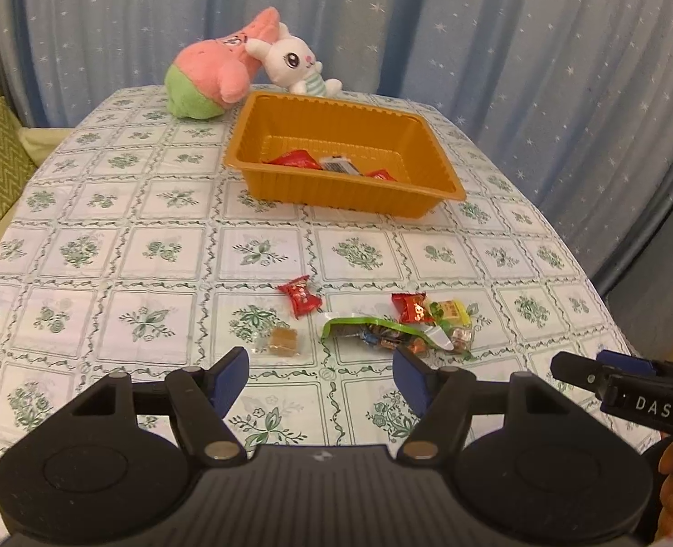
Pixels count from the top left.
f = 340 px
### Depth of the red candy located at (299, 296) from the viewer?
roughly 28.0 centimeters

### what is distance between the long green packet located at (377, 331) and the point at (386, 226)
roughly 16.3 centimeters

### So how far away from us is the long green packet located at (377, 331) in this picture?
roughly 26.2 centimeters

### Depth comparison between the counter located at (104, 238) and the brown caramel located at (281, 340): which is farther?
the counter

